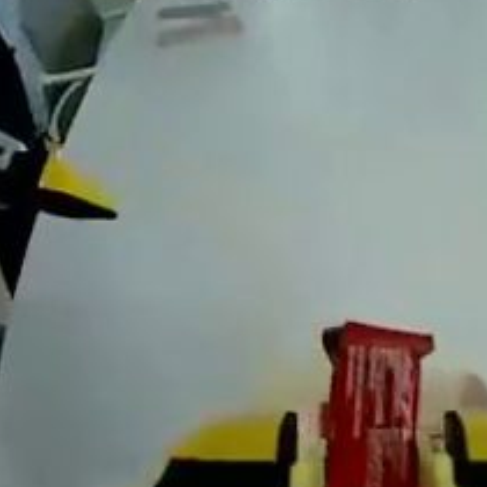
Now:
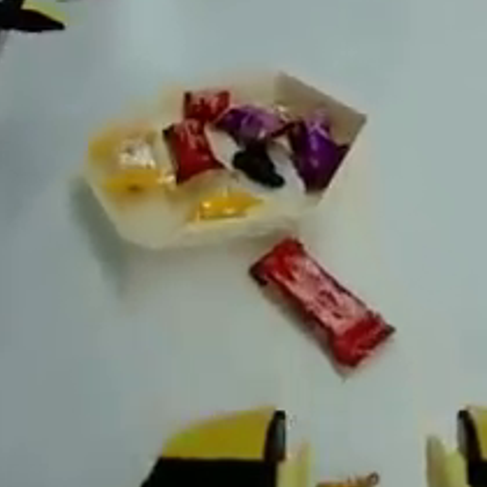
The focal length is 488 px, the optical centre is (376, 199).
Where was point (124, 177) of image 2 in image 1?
out of view
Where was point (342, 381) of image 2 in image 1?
out of view
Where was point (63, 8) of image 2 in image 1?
[161, 53]
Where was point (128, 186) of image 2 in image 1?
out of view
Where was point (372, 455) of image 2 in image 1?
out of view
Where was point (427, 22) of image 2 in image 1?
out of view
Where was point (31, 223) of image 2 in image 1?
out of view
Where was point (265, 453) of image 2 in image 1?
on the gripper
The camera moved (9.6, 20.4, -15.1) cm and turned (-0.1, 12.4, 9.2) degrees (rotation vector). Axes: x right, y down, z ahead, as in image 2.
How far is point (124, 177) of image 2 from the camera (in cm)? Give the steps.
Same point in image 1: out of view, so can't triangulate
Depth by eye ~ 30.3 cm
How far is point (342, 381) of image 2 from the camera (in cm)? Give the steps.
Same point in image 1: out of view, so can't triangulate
Depth by eye ~ 22.6 cm
